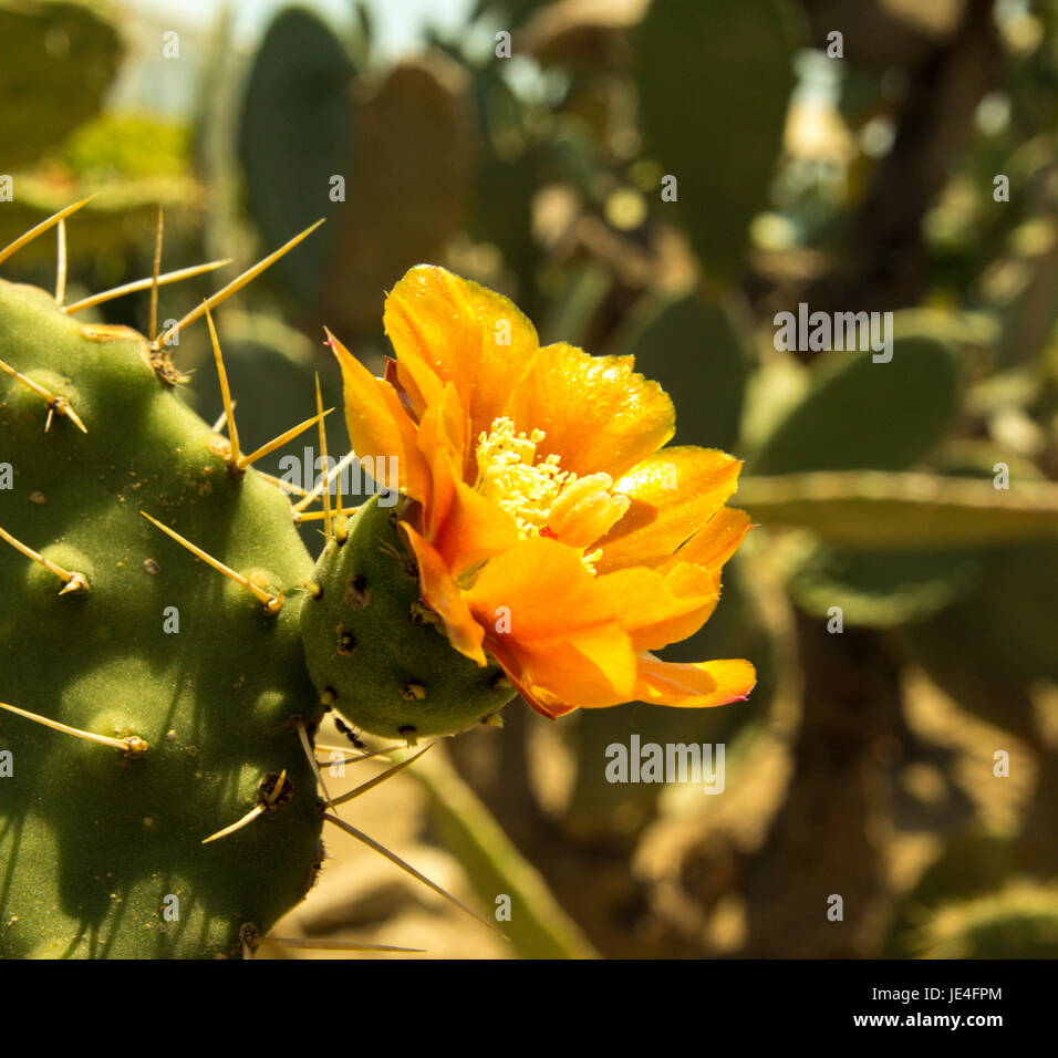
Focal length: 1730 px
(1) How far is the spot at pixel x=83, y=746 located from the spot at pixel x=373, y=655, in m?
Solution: around 0.05 meters
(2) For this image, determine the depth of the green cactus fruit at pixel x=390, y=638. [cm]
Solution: around 25 centimeters
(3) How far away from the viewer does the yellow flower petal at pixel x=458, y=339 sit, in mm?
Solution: around 248 millimeters
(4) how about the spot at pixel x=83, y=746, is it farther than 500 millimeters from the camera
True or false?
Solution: false
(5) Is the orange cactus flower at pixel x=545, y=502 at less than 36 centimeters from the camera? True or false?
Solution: true
